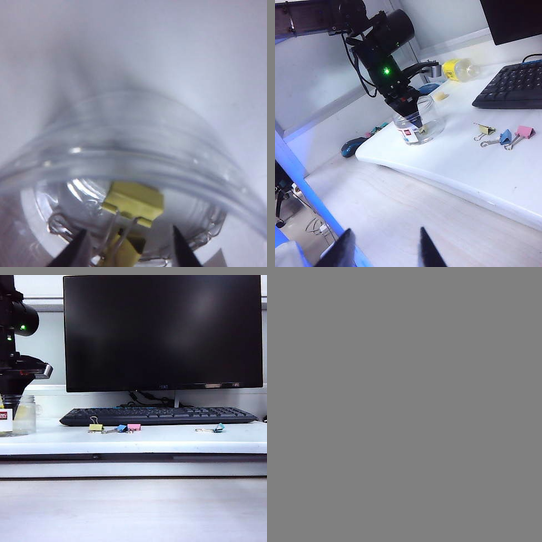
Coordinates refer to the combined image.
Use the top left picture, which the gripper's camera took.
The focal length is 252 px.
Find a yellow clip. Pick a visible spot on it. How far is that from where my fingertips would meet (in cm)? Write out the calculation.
Where the fingertips would meet: pixel (130, 235), depth ≈ 9.5 cm
Yellow clip: pixel (134, 203), depth ≈ 11.2 cm
Forward = object depth − fingertip depth = 11.2 − 9.5 = 1.7 cm
Right of the fingertips ≈ 0.0 cm
Down from the fingertips ≈ -0.7 cm
Straight-line distance = √(forward² + right² + down²) = √(1.7² + 0.0² + (-0.7)²) = 1.8 cm
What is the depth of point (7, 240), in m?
0.13
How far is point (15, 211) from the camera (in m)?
0.12
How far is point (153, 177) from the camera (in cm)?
11.6
